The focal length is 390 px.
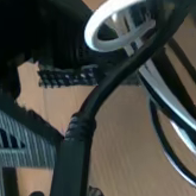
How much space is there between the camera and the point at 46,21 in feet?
0.66

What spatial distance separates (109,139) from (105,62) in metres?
0.16

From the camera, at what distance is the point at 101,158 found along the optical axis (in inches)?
13.90

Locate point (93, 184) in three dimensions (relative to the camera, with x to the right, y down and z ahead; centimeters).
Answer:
(-0.5, 8.0, 36.1)

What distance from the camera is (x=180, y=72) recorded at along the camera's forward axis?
0.27 m

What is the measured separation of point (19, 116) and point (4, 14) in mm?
73

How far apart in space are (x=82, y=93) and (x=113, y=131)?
2.88 inches

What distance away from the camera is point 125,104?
1.083 ft

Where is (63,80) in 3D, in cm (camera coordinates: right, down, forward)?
(-2.0, -1.0, 21.5)

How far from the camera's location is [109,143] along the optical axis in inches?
13.53

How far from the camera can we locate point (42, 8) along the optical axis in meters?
0.20

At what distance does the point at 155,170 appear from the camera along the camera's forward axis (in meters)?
0.28

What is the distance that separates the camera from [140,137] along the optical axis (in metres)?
0.31

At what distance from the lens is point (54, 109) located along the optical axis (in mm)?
465

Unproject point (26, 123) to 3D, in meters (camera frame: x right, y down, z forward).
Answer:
(-0.026, 0.009, 0.140)
